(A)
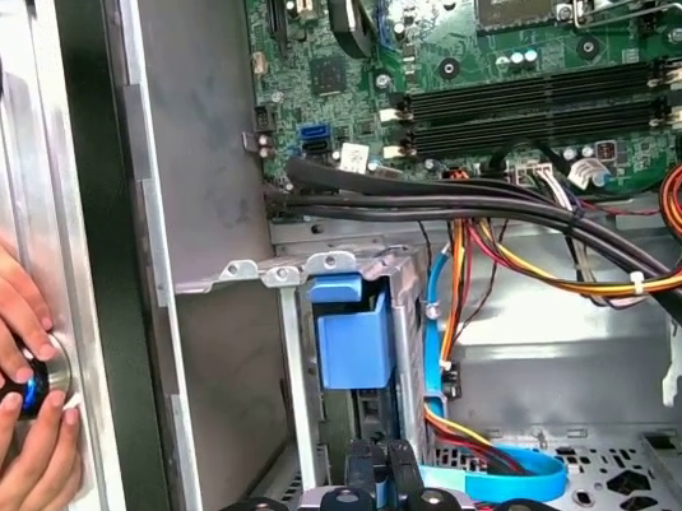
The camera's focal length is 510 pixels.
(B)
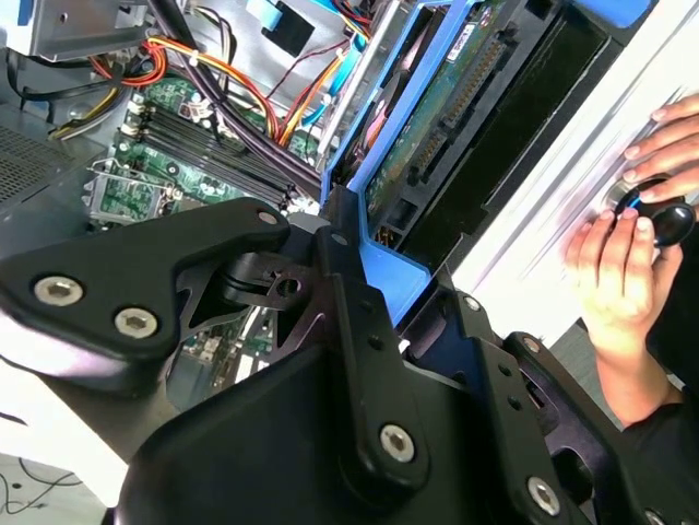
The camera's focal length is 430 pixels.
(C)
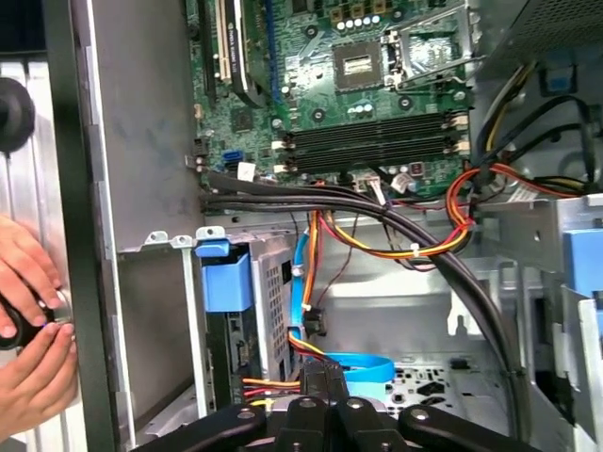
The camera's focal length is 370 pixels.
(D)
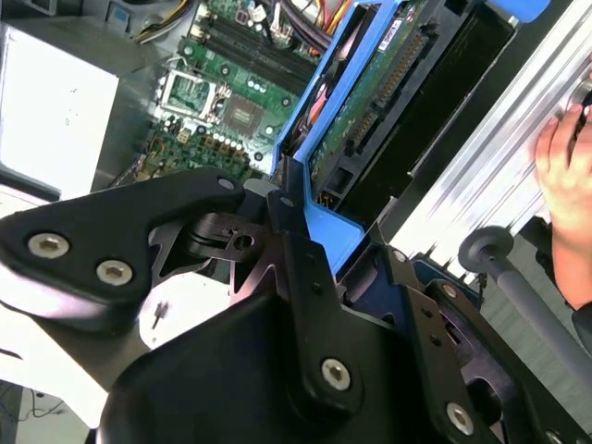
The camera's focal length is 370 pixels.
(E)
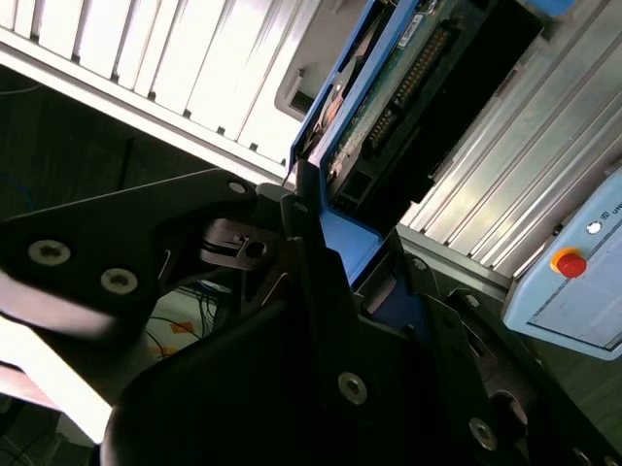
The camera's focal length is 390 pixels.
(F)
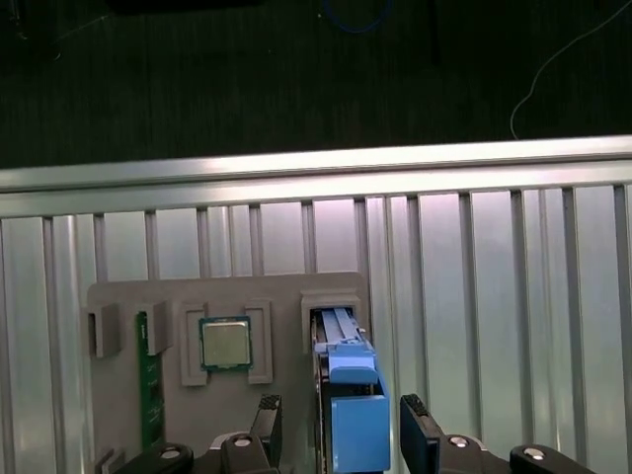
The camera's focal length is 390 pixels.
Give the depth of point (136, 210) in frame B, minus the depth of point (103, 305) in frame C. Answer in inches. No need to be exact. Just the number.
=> 8
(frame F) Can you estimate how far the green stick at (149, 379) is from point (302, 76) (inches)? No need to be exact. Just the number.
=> 39
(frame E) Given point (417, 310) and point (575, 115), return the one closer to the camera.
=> point (417, 310)
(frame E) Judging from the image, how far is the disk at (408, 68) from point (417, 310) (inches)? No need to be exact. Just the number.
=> 3
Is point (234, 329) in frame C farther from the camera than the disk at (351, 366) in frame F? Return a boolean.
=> True
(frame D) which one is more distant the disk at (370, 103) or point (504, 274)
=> point (504, 274)
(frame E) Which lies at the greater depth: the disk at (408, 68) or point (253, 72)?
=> point (253, 72)
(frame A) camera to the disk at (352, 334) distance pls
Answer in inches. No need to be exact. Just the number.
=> 7
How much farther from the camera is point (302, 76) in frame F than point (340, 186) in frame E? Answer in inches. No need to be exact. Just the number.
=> 37
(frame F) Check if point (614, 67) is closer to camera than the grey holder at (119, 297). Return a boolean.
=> False
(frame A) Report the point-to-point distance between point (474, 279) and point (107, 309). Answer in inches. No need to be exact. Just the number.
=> 9
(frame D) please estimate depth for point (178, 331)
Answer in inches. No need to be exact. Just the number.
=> 25
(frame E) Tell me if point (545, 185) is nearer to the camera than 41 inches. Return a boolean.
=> True
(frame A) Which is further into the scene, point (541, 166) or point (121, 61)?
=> point (541, 166)
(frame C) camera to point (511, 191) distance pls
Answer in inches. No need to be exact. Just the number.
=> 12
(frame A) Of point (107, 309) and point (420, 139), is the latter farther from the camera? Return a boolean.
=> True
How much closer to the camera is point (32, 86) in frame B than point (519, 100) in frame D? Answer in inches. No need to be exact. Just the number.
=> 3
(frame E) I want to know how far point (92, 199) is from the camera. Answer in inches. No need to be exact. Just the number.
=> 3
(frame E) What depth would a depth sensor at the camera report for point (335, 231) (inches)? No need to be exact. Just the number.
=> 5
